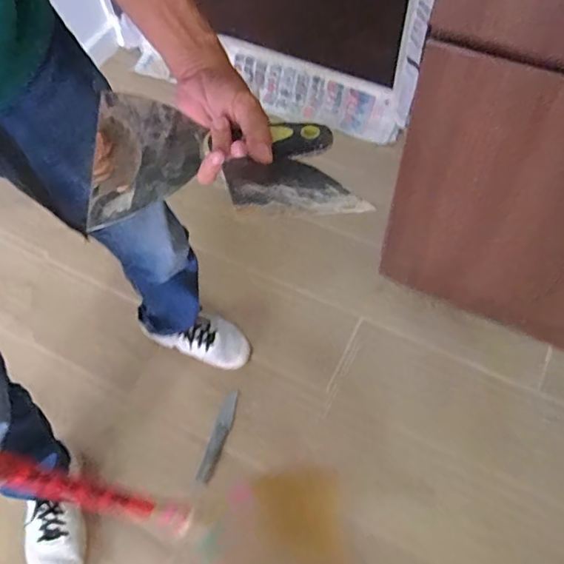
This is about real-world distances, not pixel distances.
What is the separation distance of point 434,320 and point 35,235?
1031mm

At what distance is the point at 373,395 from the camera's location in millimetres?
1086

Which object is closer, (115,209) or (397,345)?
(115,209)

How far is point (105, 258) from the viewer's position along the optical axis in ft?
4.167

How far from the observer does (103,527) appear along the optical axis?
1008 mm

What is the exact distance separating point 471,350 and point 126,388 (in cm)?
79.5

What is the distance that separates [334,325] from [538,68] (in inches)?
28.08

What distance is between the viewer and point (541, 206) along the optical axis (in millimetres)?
721

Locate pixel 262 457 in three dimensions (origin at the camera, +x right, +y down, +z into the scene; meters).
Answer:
(-0.041, 0.371, 1.048)

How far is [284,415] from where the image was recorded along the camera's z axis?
107.4 cm

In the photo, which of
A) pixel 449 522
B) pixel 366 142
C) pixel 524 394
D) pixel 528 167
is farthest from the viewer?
pixel 366 142

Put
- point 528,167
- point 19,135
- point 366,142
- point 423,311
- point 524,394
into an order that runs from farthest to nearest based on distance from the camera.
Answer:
point 366,142, point 423,311, point 524,394, point 528,167, point 19,135

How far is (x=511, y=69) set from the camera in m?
0.643

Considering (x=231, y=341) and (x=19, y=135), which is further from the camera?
(x=231, y=341)

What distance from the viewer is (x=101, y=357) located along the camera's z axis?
1.174 metres

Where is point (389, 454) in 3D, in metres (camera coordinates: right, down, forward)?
(0.224, 0.359, 1.031)

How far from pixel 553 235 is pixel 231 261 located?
752 mm

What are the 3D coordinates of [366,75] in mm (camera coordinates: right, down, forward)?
(233, -574, 1377)

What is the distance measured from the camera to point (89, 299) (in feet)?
4.073

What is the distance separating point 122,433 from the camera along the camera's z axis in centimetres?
108.3

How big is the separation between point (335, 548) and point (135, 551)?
1.304ft

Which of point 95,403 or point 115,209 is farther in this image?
point 95,403

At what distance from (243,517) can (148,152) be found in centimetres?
81.5
